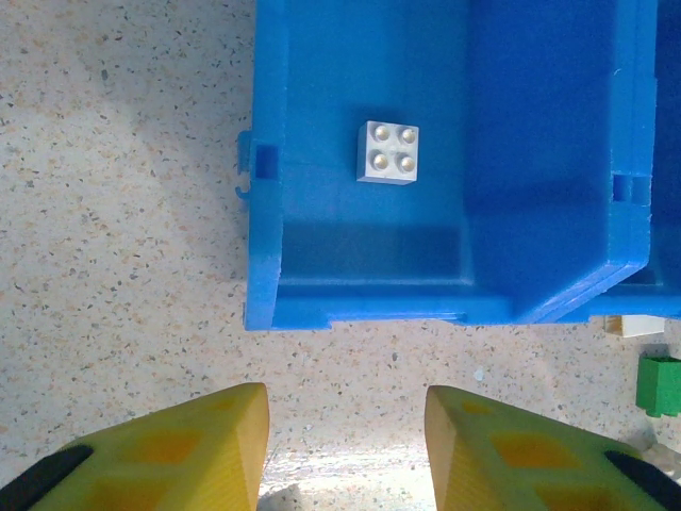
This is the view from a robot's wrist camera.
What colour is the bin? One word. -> Blue
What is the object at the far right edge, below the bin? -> It is a green toy brick.
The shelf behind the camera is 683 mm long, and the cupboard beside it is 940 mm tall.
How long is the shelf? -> 683 mm
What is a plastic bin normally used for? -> Storing or holding things
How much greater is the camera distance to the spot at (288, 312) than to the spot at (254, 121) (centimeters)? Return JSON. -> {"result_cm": 5.5}
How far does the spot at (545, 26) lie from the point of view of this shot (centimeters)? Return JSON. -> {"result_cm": 21.2}
